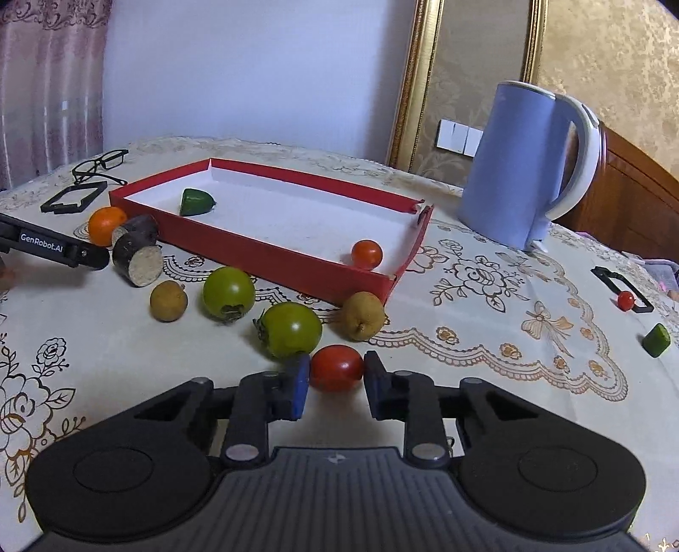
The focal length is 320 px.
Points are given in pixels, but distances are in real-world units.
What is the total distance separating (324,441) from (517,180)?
15.08 inches

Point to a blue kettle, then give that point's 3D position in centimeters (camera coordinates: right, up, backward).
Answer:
(526, 170), at (24.5, 14.6, -33.9)

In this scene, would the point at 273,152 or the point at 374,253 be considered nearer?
the point at 374,253

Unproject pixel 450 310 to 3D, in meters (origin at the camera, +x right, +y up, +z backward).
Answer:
(0.090, -0.021, -0.242)

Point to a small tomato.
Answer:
(625, 301)

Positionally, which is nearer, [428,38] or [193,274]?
[193,274]

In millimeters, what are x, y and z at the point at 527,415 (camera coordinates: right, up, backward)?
(50, -34, -67)

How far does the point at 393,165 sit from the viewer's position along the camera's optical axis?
0.871m

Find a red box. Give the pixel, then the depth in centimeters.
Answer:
[272, 263], 22.5 centimeters

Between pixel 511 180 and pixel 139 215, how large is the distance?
0.433 metres

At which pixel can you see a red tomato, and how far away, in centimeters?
[336,367], 14.7 centimeters

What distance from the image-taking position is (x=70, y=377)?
12.8cm

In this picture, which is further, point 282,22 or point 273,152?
point 282,22

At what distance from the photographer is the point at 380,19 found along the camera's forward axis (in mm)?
724

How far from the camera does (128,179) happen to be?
41.7 cm

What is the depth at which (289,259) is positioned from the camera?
21.7 cm

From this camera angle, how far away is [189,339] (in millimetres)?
175

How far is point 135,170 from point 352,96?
0.698 m

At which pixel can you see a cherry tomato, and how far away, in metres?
(366,254), 0.257 metres

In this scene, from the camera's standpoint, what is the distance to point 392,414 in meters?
0.095

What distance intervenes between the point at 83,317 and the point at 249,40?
104.8cm

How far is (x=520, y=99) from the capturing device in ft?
1.014
